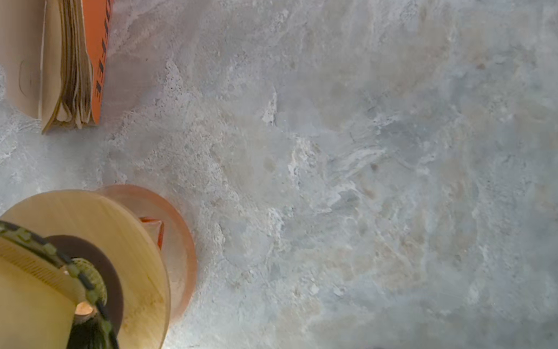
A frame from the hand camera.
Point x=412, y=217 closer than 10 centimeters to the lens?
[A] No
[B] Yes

A

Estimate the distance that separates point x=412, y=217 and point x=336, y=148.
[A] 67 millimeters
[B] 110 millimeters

A

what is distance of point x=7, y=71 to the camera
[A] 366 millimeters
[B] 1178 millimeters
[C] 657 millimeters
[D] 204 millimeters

D

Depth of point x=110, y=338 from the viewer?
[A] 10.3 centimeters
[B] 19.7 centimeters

A

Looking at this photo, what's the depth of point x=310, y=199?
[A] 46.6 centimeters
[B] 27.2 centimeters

B

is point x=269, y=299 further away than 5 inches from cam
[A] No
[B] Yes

B

